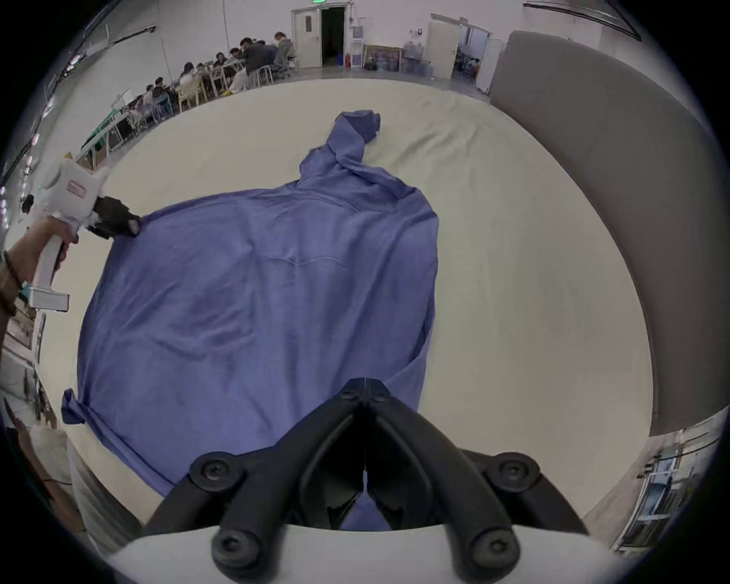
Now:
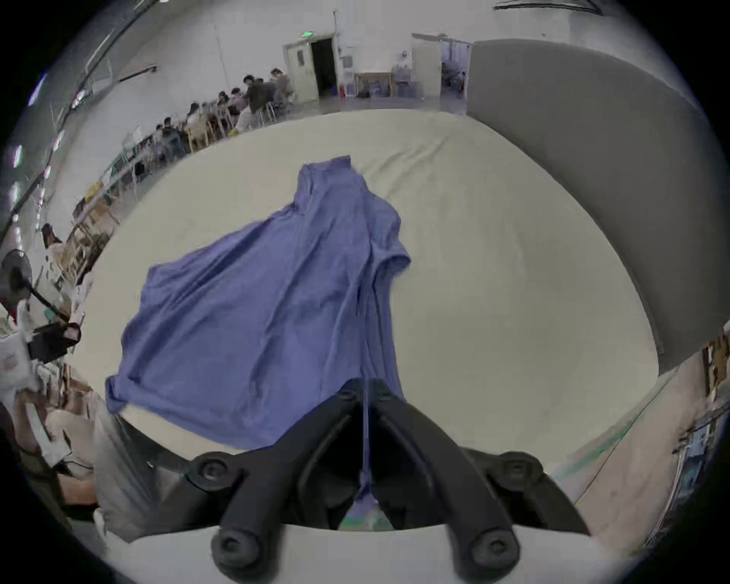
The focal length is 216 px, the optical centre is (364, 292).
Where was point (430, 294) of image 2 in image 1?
[477, 395]
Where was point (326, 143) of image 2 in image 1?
[328, 109]
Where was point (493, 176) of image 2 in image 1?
[539, 191]
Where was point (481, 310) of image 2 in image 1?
[531, 412]
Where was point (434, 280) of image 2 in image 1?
[484, 371]
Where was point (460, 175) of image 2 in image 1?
[505, 182]
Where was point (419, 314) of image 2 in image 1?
[461, 429]
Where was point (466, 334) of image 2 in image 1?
[509, 448]
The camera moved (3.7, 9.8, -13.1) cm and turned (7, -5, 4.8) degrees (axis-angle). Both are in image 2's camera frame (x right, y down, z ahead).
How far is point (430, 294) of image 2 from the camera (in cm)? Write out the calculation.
In image 1: (477, 395)
Lens distortion: too large to triangulate
Depth ≈ 27.0 cm
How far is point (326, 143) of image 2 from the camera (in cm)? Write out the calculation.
In image 1: (328, 109)
Lens distortion: too large to triangulate
Depth ≈ 60.5 cm
